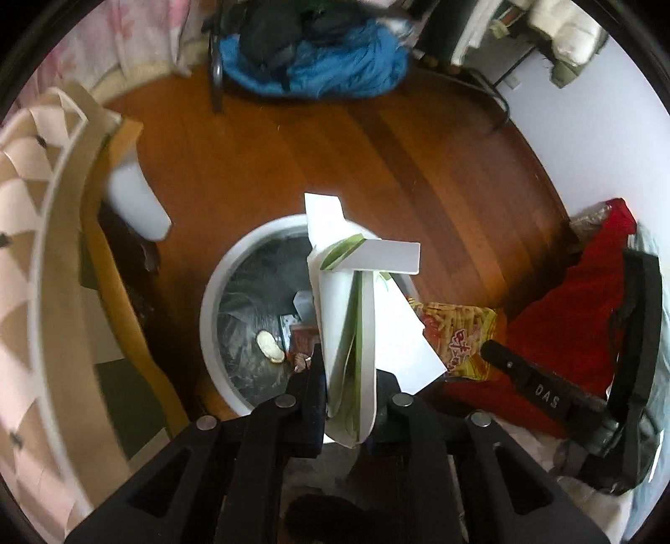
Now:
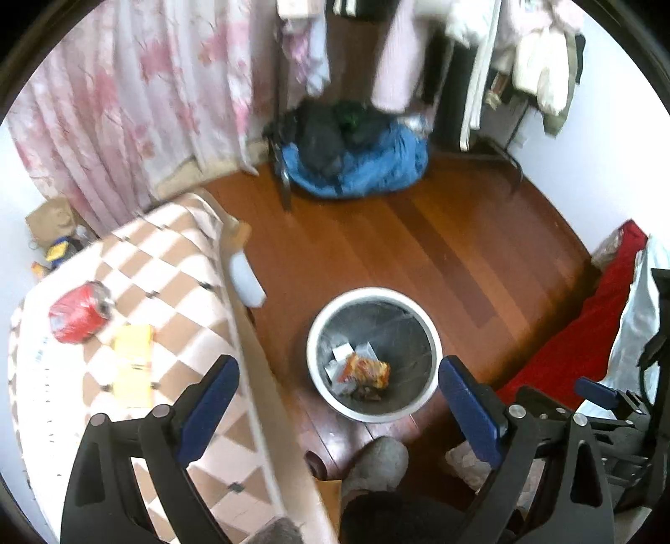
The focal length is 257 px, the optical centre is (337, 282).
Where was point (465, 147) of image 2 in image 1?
[457, 64]
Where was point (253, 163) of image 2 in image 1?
[188, 64]
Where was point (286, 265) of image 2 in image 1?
[205, 181]
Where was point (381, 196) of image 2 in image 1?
[341, 101]
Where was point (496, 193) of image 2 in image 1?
[477, 126]
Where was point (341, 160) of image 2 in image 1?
[293, 50]
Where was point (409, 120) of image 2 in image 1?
[392, 22]
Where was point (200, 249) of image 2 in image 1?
[18, 169]
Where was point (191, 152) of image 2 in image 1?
[117, 59]
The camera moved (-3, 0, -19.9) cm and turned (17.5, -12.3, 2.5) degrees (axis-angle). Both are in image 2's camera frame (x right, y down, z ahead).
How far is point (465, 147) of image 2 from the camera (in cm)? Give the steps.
Same point in image 1: (457, 64)
Lens distortion: too large to triangulate
Estimated depth ≈ 78.8 cm
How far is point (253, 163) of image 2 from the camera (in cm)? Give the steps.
Same point in image 1: (188, 64)
Lens distortion: too large to triangulate
Estimated depth ≈ 105.3 cm
